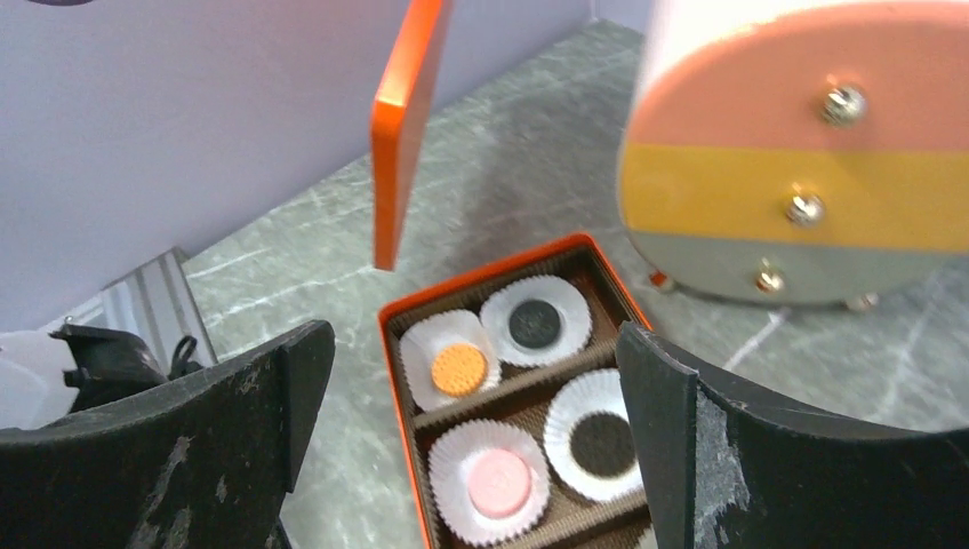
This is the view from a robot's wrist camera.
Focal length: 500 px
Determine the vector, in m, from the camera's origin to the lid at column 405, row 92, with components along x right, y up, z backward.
(-0.048, 0.098, -0.268)
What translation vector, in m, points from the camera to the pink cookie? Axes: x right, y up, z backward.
(0.005, -0.152, -0.361)
